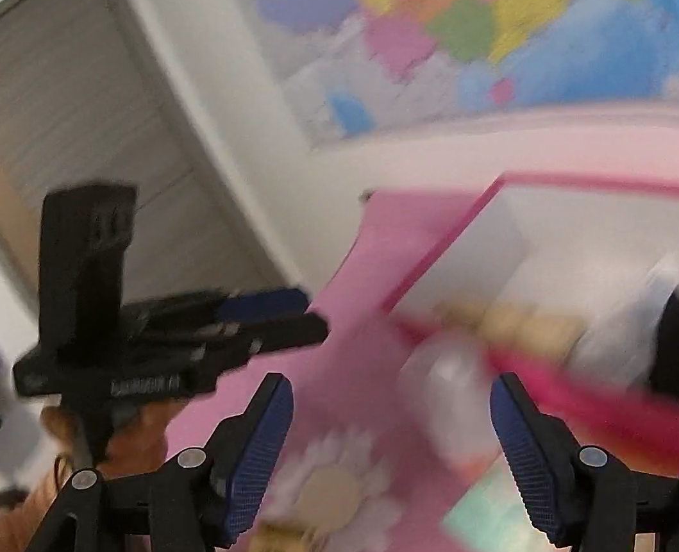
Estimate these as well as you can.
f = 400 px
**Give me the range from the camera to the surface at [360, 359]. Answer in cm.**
Approximately 40.7 cm

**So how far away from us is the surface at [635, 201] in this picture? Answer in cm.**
Approximately 23.2 cm

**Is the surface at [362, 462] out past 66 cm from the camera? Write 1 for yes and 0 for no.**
0

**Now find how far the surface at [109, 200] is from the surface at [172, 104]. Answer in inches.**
Approximately 51.4 in

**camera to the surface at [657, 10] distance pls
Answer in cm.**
Approximately 15.9 cm

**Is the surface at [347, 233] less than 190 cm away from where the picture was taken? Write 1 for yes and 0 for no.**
1

